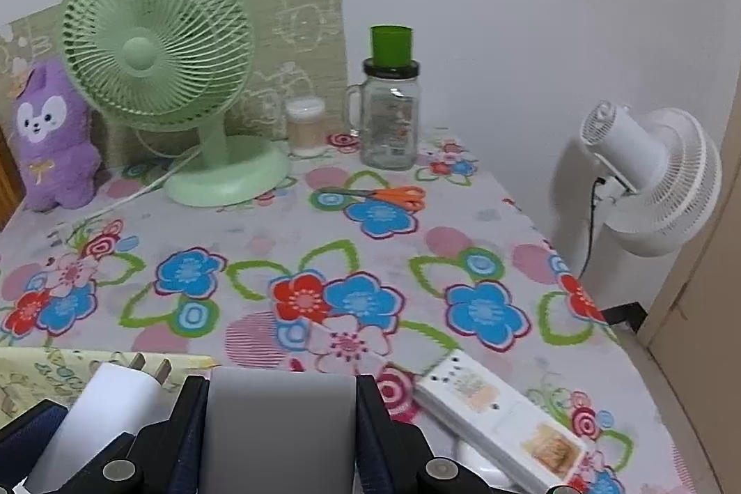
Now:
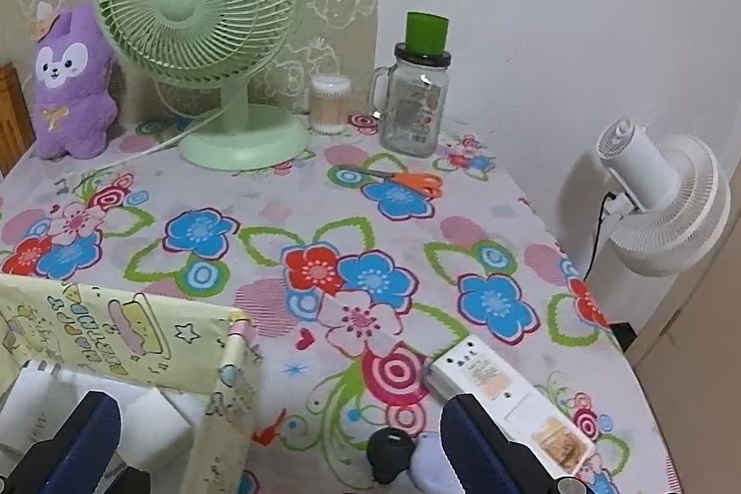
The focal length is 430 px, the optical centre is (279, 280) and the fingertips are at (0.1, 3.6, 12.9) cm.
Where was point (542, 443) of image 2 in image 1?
[532, 451]
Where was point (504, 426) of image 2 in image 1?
[490, 436]
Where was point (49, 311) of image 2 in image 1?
[39, 376]
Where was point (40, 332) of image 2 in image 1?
[34, 395]
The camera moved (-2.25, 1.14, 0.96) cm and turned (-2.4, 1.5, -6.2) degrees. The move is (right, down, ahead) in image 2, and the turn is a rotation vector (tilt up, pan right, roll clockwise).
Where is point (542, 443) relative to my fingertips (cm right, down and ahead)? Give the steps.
In image 1: (532, 451)
Lens distortion: too large to triangulate
Estimated depth ≈ 20.9 cm
Right of the camera ≈ 15.8 cm
Down from the camera ≈ 9.8 cm
From the fingertips = (right, down, depth) - fingertips = (15.8, 9.8, 20.9) - (0.1, 3.6, 12.9) = (15.7, 6.2, 8.0) cm
Would closing now pinch that exact spot? no
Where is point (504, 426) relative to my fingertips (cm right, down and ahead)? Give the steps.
In image 1: (490, 436)
Lens distortion: too large to triangulate
Estimated depth ≈ 22.2 cm
Right of the camera ≈ 13.5 cm
Down from the camera ≈ 8.8 cm
From the fingertips = (right, down, depth) - fingertips = (13.5, 8.8, 22.2) - (0.1, 3.6, 12.9) = (13.4, 5.2, 9.3) cm
Would closing now pinch that exact spot? no
